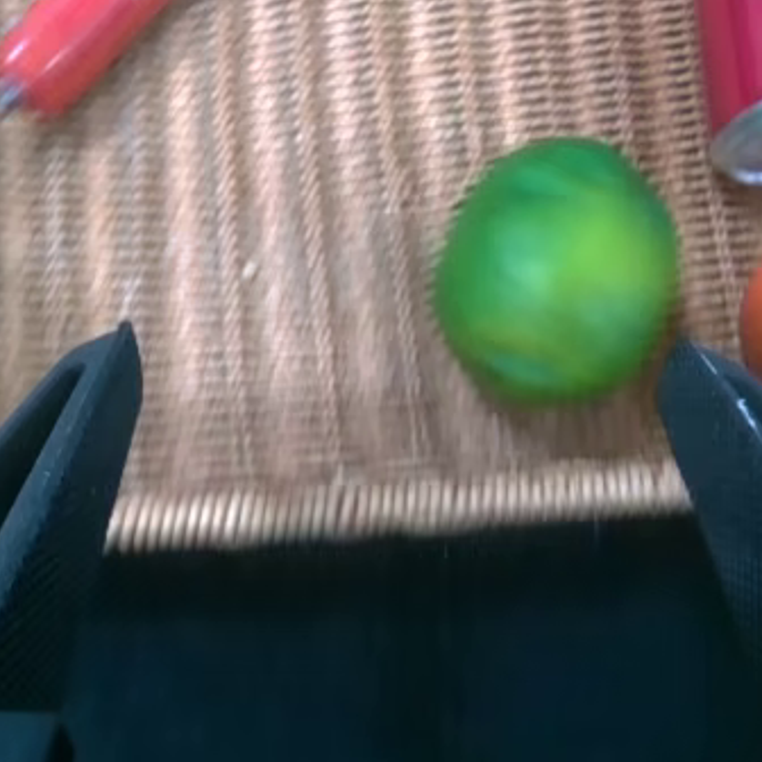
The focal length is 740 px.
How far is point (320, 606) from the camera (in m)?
0.228
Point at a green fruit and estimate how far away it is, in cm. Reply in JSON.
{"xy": [559, 266], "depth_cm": 19.2}
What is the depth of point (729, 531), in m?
0.107
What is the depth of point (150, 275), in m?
0.247
